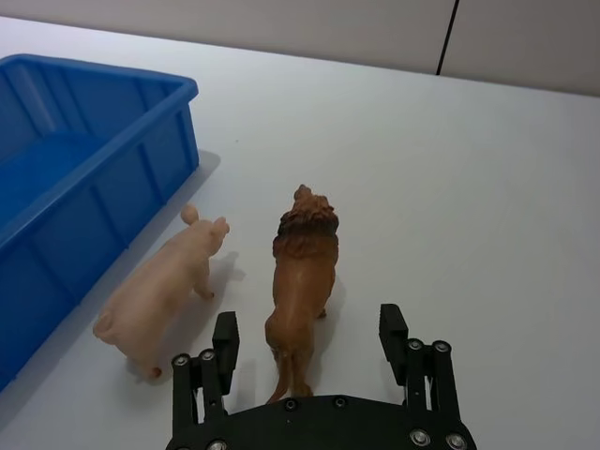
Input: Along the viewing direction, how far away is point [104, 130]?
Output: 33.6 cm
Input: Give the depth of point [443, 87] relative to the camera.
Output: 43.6 cm
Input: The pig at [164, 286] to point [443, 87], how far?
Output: 40.1 cm
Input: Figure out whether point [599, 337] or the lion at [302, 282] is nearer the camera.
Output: the lion at [302, 282]
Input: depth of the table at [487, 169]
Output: 32.3 cm
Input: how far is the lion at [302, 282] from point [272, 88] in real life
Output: 32.3 cm
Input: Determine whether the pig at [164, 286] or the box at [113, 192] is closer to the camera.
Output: the pig
